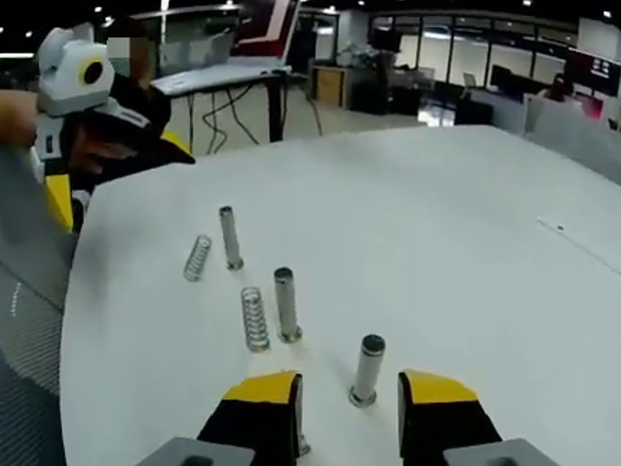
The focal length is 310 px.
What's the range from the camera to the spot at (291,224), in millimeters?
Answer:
About 339 mm.
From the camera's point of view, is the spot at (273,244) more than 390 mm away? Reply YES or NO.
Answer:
NO
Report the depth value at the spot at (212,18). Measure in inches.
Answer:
Maybe 173.4 in.
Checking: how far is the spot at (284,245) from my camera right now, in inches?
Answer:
It's 12.0 in away.
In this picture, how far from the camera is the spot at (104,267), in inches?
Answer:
10.6 in, roughly.
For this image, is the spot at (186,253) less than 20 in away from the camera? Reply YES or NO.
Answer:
YES
